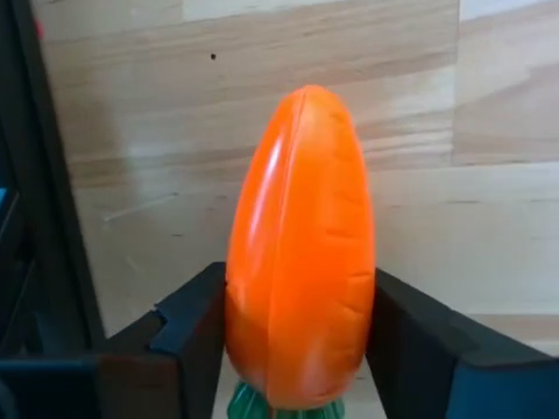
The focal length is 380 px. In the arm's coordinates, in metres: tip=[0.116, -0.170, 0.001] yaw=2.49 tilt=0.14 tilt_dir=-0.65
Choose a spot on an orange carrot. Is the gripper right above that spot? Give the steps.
Orange carrot: pixel (301, 243)
Going straight down, the gripper lands at: (290, 277)
Error right in the picture: about 0.003 m
Error up in the picture: about 0.022 m
Picture right, in the arm's axes = (cos(yaw), sin(yaw)) = (cos(2.49), sin(2.49)) = (-0.795, 0.606)
Picture up, in the arm's axes = (-sin(yaw), cos(yaw)) = (-0.606, -0.795)
Move = error right * picture right + error up * picture up = 0.003 * (-0.795, 0.606) + 0.022 * (-0.606, -0.795) = (-0.016, -0.016) m
New position = tip + move = (0.116, -0.170) + (-0.016, -0.016) = (0.100, -0.186) m
Length of the move = sqrt((-0.016)^2 + (-0.016)^2) = 0.023 m
Lined up (within 0.02 m)? 0.023 >= 0.02, so no
